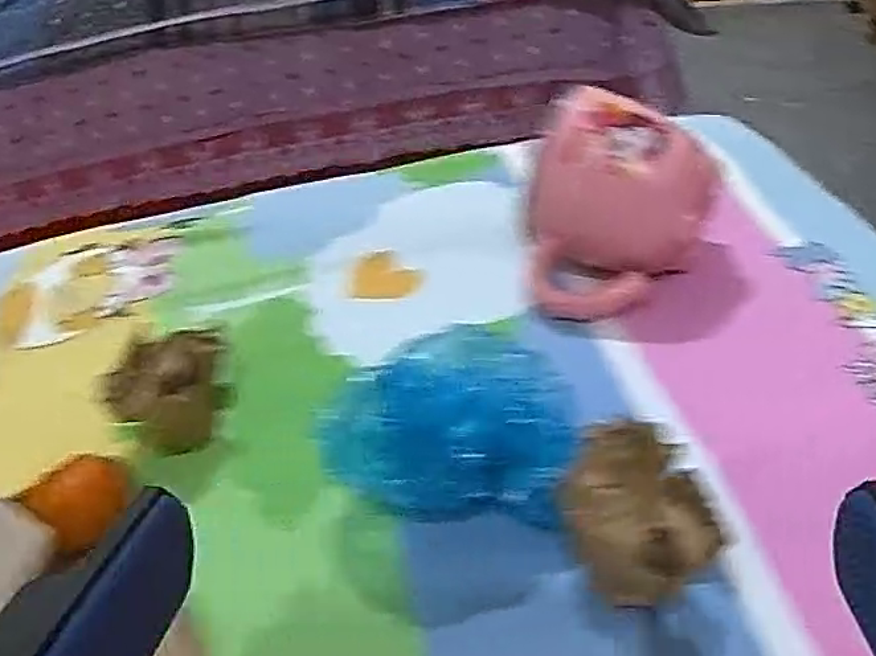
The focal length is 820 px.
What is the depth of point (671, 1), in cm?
106.7
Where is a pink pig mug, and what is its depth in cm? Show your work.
Position in the image: (622, 189)
Opposite edges: (566, 318), (653, 110)
Size in pixels = √((653 − 566)² + (318 − 110)²) = 225 px
Actual size ≈ 9.8 cm
Depth = focal length × actual size / size in pixels = 820 × 9.8 / 225 = 35.7 cm
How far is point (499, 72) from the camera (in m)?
1.08
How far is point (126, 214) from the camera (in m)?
1.08
